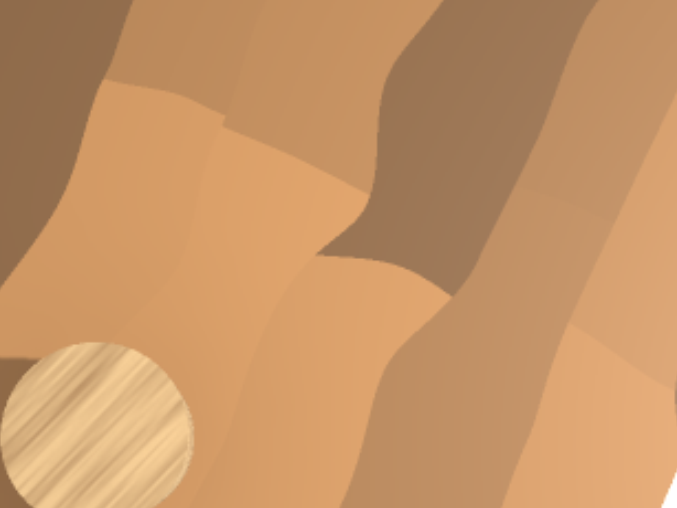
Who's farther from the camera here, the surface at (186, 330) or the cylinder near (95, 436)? The surface at (186, 330)
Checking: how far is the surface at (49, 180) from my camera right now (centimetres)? 23.7cm
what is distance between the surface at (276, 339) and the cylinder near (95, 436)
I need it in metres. 0.058m
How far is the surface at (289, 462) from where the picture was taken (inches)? 9.1in
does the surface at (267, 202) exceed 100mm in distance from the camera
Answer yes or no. Yes
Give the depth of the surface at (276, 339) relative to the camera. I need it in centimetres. 23.6cm
